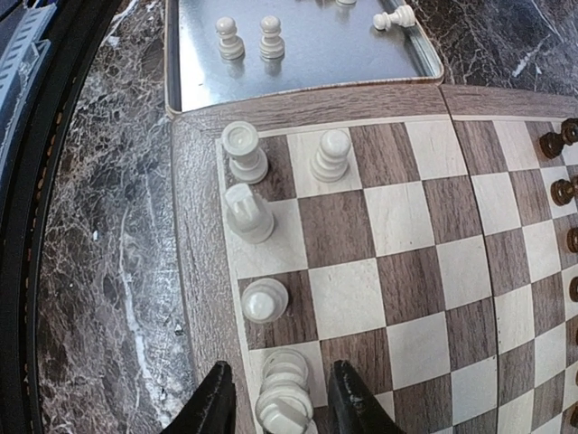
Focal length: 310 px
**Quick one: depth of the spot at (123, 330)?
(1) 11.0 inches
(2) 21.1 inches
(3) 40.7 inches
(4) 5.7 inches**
4

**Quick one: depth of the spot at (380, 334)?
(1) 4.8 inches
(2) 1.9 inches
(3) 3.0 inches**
1

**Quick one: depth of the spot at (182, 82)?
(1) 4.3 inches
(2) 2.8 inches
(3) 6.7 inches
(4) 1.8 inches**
3

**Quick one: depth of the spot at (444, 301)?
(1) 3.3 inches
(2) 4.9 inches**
2

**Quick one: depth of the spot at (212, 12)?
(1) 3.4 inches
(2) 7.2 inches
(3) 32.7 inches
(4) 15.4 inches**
2

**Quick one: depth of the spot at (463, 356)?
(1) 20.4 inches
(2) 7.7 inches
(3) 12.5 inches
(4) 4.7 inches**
4

